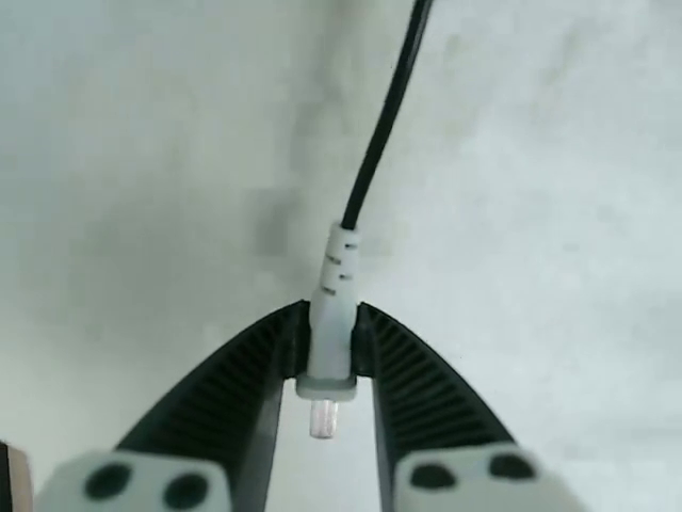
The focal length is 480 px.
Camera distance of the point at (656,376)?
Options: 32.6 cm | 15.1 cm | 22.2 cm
15.1 cm
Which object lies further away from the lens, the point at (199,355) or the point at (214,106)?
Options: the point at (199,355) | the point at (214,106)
the point at (199,355)
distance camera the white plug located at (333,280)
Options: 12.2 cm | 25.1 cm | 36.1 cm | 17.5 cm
12.2 cm
